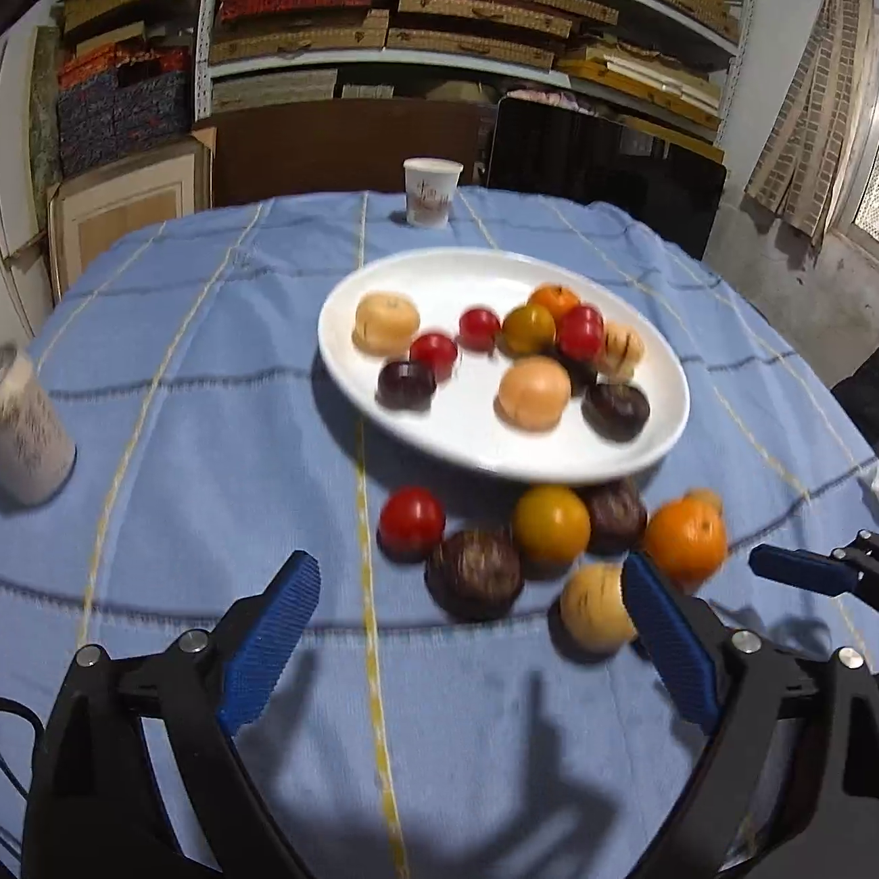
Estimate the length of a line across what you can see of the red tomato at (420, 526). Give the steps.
Real span ≈ 2.9 cm
Edges: (379, 520), (444, 530)
Apparent span = √((444 − 379)² + (530 − 520)²) = 66 px
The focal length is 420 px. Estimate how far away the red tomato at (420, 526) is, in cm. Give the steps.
Distance = focal length × real span / apparent span = 420 × 2.9 / 66 = 18.5 cm
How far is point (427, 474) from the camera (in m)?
0.223
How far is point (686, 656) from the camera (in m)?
0.070
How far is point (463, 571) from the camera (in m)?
0.169
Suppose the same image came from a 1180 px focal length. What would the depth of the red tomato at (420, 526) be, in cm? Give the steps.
Distance = focal length × real span / apparent span = 1180 × 2.9 / 66 = 51.8 cm
